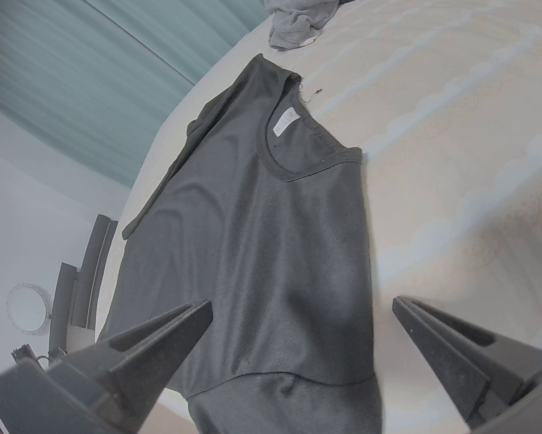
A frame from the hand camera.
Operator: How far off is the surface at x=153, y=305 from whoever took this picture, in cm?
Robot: 25.6 cm
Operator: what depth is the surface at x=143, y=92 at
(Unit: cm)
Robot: 134.0 cm
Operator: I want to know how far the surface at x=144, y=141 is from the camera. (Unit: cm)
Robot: 176.4 cm
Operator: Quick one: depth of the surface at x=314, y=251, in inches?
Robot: 4.7 in
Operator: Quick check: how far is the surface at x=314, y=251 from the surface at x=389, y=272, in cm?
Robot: 4.6 cm
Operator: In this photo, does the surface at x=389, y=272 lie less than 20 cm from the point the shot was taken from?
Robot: yes
